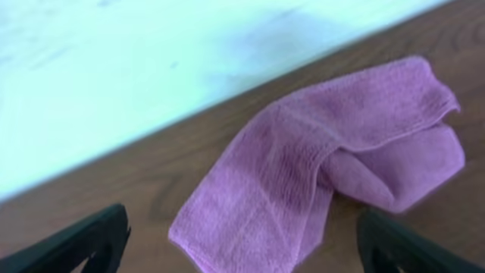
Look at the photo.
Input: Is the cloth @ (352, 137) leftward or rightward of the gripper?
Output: right
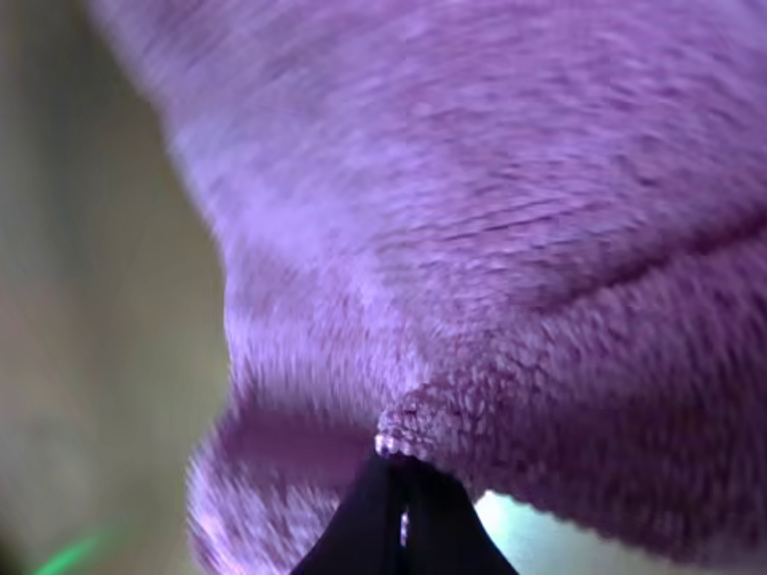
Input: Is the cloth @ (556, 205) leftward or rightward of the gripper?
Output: right
